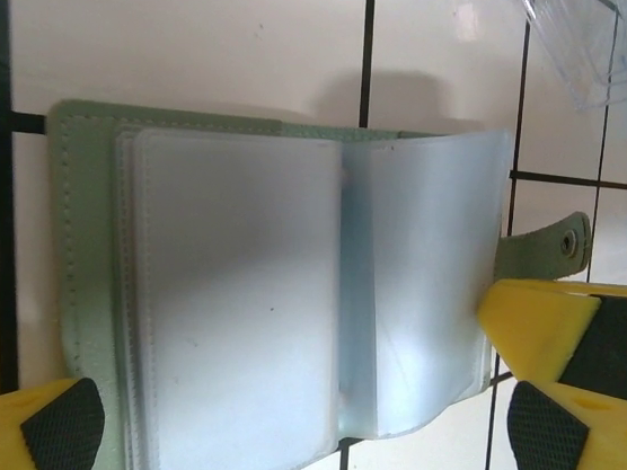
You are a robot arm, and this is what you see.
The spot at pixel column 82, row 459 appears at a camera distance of 0.085 meters.
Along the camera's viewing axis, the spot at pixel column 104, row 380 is 0.100 meters out.
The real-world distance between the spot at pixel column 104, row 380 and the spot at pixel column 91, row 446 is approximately 0.015 meters.
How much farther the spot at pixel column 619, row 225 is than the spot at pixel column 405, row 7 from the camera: 0.148 meters.
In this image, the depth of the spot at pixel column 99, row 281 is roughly 0.099 meters.
